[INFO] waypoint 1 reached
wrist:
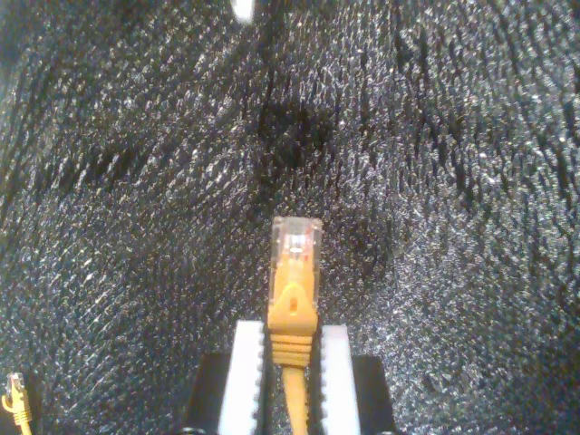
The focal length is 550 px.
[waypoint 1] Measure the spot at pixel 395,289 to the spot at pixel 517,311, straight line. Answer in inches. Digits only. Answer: 3.4
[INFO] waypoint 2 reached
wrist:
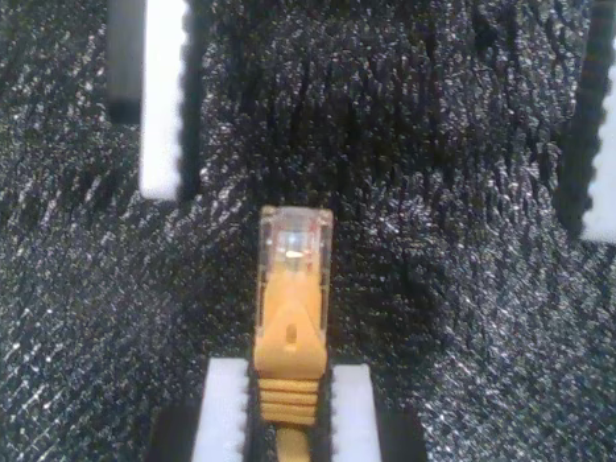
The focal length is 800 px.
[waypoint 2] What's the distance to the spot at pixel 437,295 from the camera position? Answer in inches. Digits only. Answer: 16.7
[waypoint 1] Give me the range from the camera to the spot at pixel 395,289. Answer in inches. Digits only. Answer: 15.8
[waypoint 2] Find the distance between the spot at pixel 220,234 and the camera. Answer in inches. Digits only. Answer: 17.2
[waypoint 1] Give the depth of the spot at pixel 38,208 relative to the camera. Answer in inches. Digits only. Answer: 16.7
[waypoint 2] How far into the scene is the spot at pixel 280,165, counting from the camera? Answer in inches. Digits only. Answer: 17.2
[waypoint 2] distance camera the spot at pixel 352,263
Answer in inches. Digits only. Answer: 16.9
